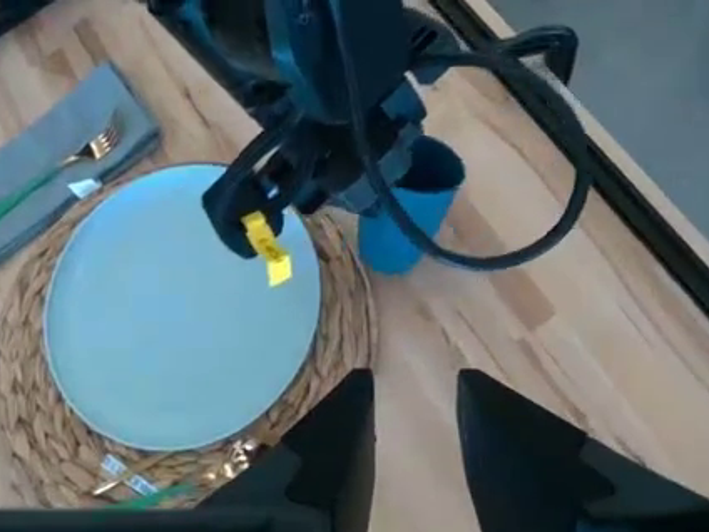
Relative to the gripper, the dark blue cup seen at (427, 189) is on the right.
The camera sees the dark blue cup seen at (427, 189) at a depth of 0.424 meters.
